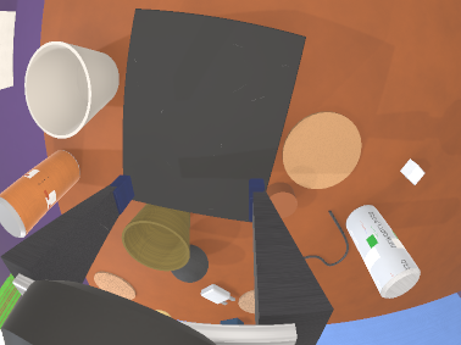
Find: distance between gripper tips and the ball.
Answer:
0.191 meters.
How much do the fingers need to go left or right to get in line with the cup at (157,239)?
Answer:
Left 0.080 meters.
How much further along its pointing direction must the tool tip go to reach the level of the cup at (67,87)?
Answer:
0.099 meters.
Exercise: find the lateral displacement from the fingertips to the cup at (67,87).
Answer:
Left 0.170 meters.
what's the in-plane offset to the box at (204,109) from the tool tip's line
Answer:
Right 0.010 meters, then up 0.046 meters.
